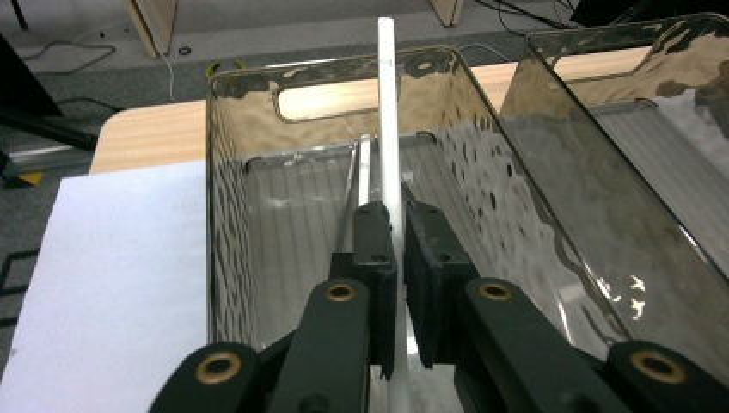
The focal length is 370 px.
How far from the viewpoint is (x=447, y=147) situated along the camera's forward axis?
27.4cm

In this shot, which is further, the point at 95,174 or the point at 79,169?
the point at 79,169

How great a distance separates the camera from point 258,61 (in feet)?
4.90

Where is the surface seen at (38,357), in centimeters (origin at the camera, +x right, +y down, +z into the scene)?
(-17.8, 8.2, 20.2)

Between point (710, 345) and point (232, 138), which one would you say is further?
point (232, 138)

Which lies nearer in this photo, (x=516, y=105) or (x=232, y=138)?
(x=232, y=138)

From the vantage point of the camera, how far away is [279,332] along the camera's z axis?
0.684 ft

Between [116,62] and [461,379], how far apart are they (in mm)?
1837

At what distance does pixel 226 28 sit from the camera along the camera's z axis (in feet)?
5.34

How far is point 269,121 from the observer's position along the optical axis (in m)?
0.26

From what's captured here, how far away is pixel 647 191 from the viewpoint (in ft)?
0.58

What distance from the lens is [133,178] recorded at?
0.895 ft

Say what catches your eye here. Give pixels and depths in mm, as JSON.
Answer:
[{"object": "white chopstick", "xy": [387, 129], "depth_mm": 124}]

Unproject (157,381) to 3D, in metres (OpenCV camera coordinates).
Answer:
(-0.110, 0.092, 0.197)

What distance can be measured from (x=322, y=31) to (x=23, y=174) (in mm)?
1188

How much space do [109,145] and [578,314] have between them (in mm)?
364

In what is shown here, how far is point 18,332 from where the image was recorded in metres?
0.21

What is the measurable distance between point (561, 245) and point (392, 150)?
0.10 m
